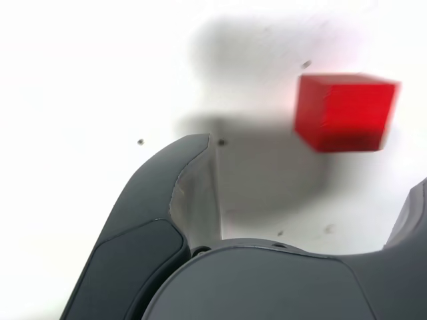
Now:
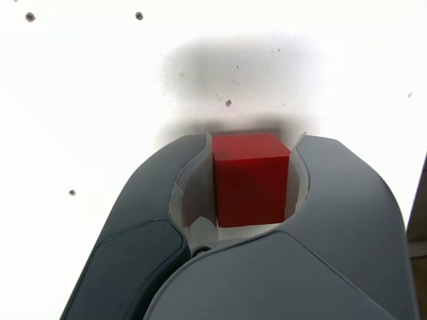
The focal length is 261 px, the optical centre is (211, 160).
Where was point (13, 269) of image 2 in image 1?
[79, 209]
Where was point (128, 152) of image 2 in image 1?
[200, 105]
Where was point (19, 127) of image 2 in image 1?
[100, 70]
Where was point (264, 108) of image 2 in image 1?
[343, 72]
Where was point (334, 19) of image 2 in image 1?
out of view
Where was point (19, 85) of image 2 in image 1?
[105, 26]
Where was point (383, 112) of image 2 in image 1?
out of view
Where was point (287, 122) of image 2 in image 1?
hidden
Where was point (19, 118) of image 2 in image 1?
[101, 60]
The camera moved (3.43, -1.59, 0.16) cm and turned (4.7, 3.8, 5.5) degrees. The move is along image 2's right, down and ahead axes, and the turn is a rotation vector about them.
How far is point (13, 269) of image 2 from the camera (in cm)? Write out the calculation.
Match in image 1: (79, 209)
Lens distortion: small
Without the rotation = (79, 209) rotated by (-4.7, -3.8, -5.5) degrees = (60, 248)
Parallax in x = 60 - 13 = 47 px
Pixels from centre = 60 - 211 = -151 px
Depth = (focal length * move right - pixels from centre * move ahead) / parallax = (261 * 3.43 - (-151) * 0.16) / 47 = (895.23 - (-24.16)) / 47 = 919.39 / 47 = 19.6 cm
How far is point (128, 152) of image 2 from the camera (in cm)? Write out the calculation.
Match in image 1: (200, 105)
Lens distortion: small
Without the rotation = (200, 105) rotated by (-4.7, -3.8, -5.5) degrees = (179, 129)
Parallax in x = 179 - 128 = 51 px
Pixels from centre = 179 - 211 = -32 px
Depth = (focal length * move right - pixels from centre * move ahead) / parallax = (261 * 3.43 - (-32) * 0.16) / 51 = (895.23 - (-5.12)) / 51 = 900.35 / 51 = 17.7 cm
